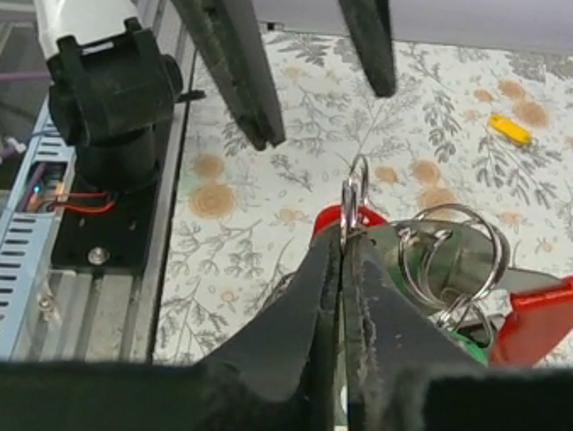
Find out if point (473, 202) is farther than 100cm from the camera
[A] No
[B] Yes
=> A
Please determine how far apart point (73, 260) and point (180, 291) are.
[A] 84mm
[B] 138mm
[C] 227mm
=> A
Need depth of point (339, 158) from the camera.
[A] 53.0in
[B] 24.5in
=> B
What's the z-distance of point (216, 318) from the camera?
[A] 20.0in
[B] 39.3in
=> A
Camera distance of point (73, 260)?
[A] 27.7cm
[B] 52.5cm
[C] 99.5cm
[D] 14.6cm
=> B
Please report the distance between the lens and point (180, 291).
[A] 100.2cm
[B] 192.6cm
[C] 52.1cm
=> C
